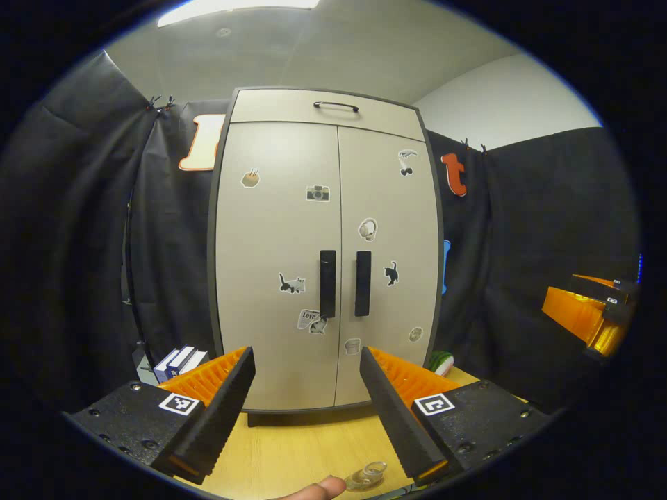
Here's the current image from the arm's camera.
What depth does the camera see the cabinet located at (325, 250) at?
(A) 885 mm
(B) 416 mm
(C) 1885 mm
(D) 4012 mm
(B)
Say which is nearer to the lens: the point at (394, 370) or the point at (451, 198).
(A) the point at (394, 370)
(B) the point at (451, 198)
(A)
For this image, determine the depth of the point at (192, 274).
(A) 668 mm
(B) 1103 mm
(A)
I need the depth offset of the point at (458, 360) relative to the point at (345, 365), please.
(A) 564 mm
(B) 1893 mm
(C) 844 mm
(D) 1264 mm
(A)
